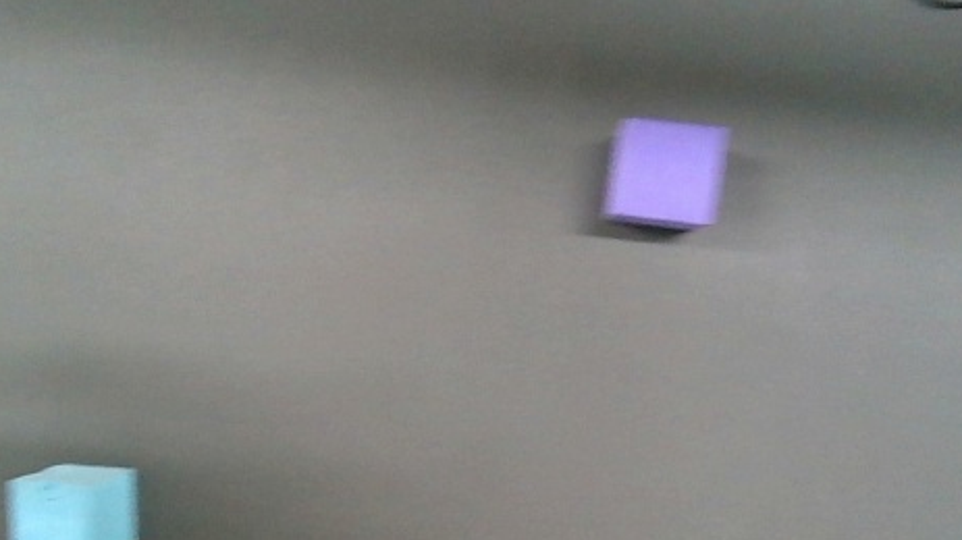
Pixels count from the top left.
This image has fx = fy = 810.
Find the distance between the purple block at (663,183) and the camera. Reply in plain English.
From the viewpoint of this photo, the purple block at (663,183) is 0.500 metres away.
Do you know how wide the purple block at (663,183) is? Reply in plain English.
Measured across, the purple block at (663,183) comes to 0.069 metres.
